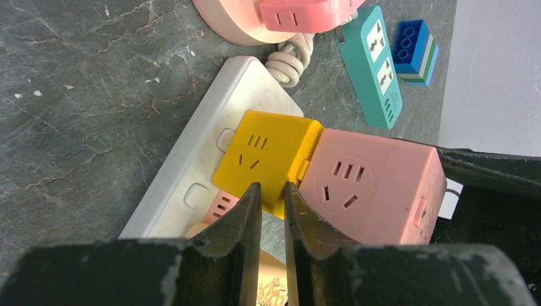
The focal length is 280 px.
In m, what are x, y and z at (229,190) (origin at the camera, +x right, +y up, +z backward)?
(-0.028, -0.023, -0.170)

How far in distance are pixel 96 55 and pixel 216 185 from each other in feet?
0.33

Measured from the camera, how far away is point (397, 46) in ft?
1.30

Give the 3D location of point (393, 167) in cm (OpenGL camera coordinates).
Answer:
(5.5, -0.6, -12.9)

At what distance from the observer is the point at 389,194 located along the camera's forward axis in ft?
0.41

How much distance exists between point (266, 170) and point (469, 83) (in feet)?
2.15

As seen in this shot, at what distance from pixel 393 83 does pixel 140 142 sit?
31.0 centimetres

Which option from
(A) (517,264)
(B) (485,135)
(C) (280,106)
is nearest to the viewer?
(A) (517,264)

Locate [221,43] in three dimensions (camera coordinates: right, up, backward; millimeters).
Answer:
(-40, 81, -202)

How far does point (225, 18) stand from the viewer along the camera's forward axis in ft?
0.57

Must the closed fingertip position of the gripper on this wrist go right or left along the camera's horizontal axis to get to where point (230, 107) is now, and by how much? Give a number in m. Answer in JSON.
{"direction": "left", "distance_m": 0.028}

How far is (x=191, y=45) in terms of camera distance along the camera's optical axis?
0.612ft

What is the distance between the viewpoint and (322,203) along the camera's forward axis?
0.14 metres

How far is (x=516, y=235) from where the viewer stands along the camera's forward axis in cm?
15.0

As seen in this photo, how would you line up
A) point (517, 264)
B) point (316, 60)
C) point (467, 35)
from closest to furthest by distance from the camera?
point (517, 264)
point (316, 60)
point (467, 35)

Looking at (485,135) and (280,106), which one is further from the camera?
(485,135)

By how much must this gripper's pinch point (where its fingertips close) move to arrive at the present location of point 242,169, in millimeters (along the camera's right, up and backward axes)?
(-18, 9, -20)

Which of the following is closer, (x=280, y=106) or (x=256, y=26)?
(x=256, y=26)

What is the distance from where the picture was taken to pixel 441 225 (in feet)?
0.64

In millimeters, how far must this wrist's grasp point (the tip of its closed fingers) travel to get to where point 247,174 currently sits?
23

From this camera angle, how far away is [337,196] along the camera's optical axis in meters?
0.14

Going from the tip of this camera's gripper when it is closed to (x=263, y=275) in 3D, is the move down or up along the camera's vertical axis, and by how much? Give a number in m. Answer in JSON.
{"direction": "down", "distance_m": 0.050}

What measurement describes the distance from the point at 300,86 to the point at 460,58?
0.53 metres

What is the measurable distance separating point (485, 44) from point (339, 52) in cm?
46.9

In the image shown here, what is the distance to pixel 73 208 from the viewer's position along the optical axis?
158 millimetres

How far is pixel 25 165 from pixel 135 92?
0.07 m

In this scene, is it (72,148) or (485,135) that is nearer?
(72,148)
